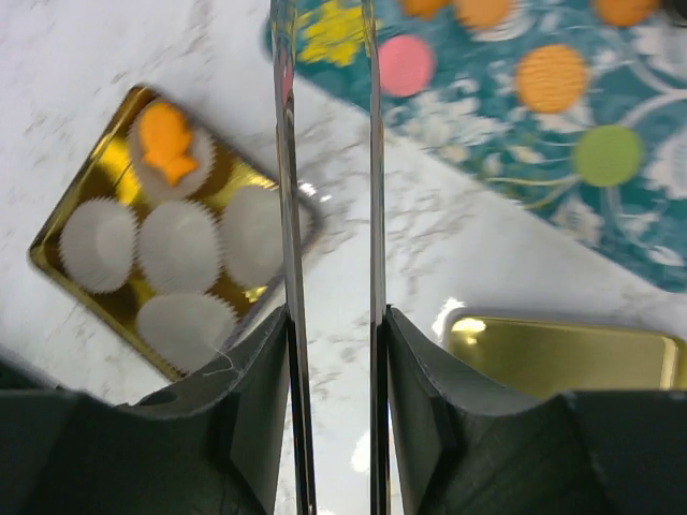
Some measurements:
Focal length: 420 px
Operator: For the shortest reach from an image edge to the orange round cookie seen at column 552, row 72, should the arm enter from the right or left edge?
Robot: right
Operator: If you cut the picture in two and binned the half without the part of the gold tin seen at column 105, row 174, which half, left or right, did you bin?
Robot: right
